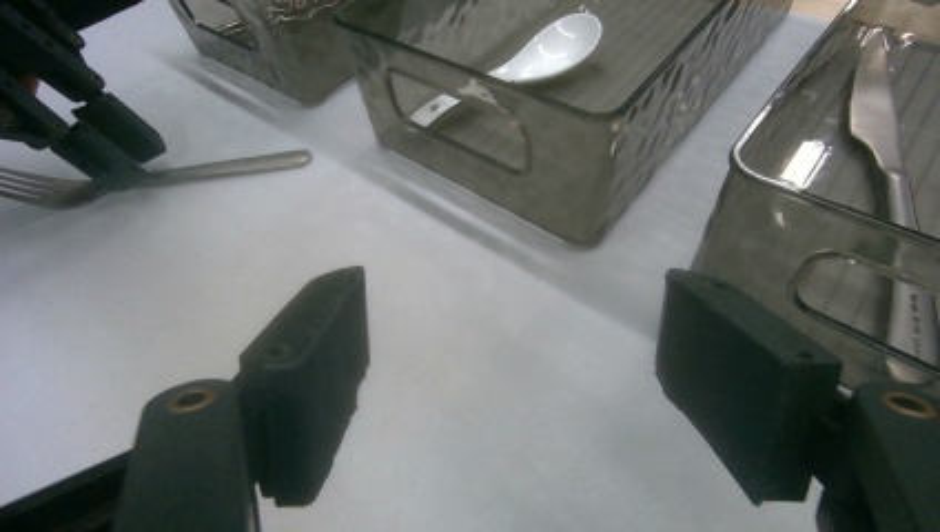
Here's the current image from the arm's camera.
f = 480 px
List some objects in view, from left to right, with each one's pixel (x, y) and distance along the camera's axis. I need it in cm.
1. gray transparent plastic basket: [295, 49]; 28.9 cm
2. white spoon: [562, 45]; 29.2 cm
3. gray transparent plastic basket: [566, 156]; 18.7 cm
4. gray transparent plastic basket: [797, 222]; 14.2 cm
5. silver metal knife: [874, 123]; 24.5 cm

